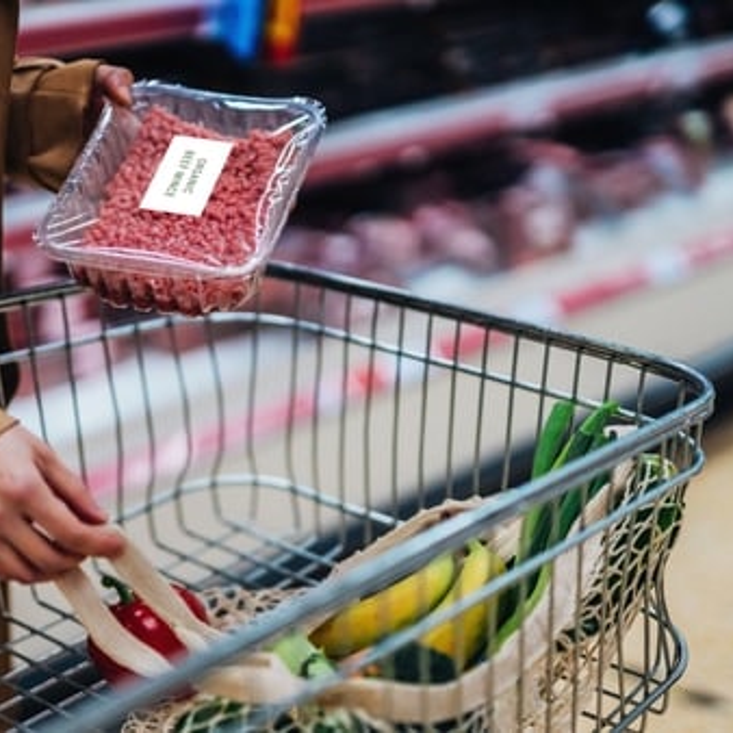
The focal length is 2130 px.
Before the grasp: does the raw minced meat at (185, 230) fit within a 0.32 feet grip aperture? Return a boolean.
False
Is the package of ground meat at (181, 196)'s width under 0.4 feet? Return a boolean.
False
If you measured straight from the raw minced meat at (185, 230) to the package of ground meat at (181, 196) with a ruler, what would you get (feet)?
The distance from the raw minced meat at (185, 230) to the package of ground meat at (181, 196) is 0.1 feet.
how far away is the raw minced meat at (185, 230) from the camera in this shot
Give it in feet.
From the lens, the raw minced meat at (185, 230) is about 5.1 feet away.
